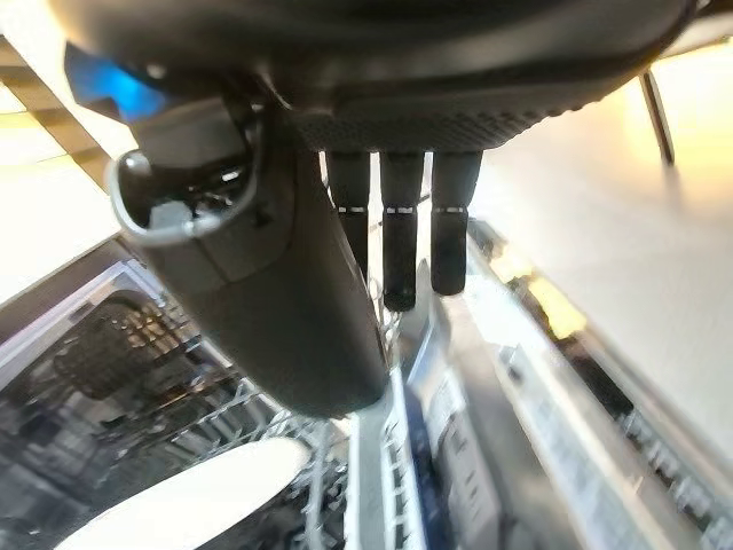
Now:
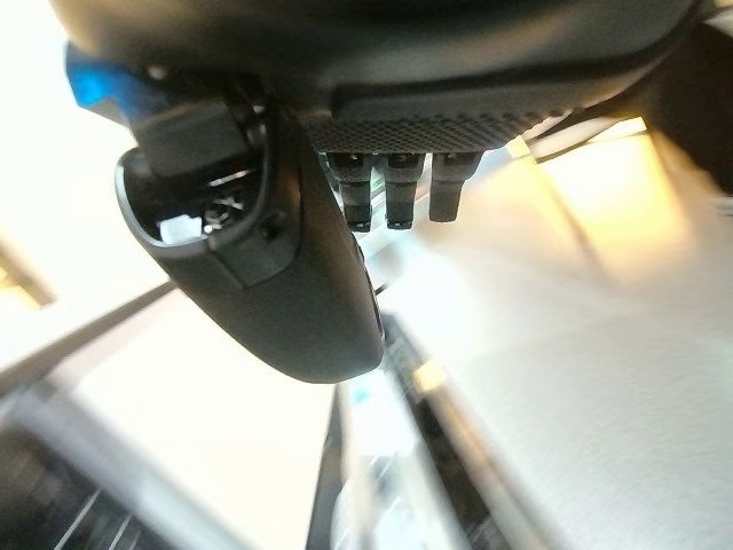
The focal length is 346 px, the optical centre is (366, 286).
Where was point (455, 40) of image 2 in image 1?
on the gripper
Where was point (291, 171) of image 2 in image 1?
on the gripper
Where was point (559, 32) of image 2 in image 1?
on the gripper
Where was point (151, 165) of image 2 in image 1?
on the gripper
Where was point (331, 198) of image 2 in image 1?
on the gripper
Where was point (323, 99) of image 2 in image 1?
on the gripper
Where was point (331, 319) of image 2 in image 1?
on the gripper
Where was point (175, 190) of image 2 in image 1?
on the gripper
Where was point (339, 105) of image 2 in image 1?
on the gripper
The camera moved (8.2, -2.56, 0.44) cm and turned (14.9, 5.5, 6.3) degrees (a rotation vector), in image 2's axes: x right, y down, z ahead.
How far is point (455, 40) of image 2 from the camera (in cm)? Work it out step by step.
Same point in image 1: it moves with the camera, so can't triangulate
Depth by eye ≈ 4.4 cm
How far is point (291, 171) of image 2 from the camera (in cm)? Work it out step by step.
Same point in image 1: it moves with the camera, so can't triangulate
Depth by eye ≈ 5.6 cm
